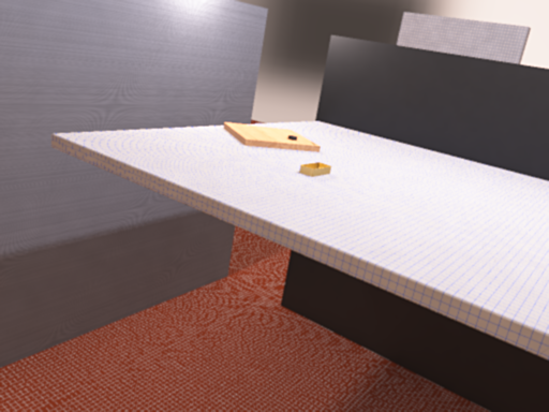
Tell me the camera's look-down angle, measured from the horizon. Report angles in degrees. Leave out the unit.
17

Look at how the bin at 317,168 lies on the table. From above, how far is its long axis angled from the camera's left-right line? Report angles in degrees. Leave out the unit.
52

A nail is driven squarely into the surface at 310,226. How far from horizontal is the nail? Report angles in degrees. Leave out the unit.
90

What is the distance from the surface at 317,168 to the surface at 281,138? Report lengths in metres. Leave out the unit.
0.298

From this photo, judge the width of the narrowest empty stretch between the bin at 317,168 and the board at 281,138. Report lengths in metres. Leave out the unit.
0.189

